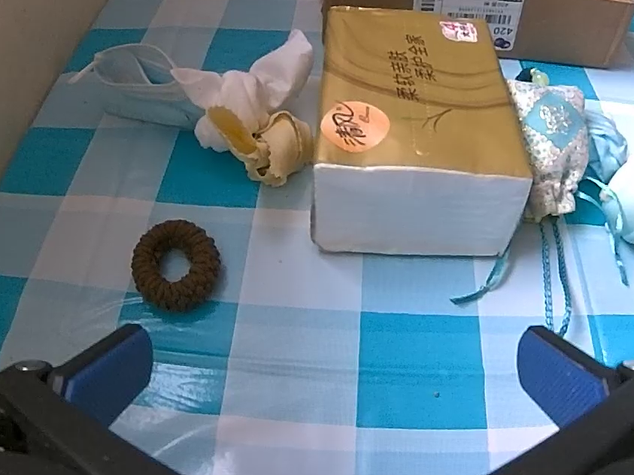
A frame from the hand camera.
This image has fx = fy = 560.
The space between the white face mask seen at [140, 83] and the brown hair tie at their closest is 2.6 in.
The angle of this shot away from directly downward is 36 degrees.
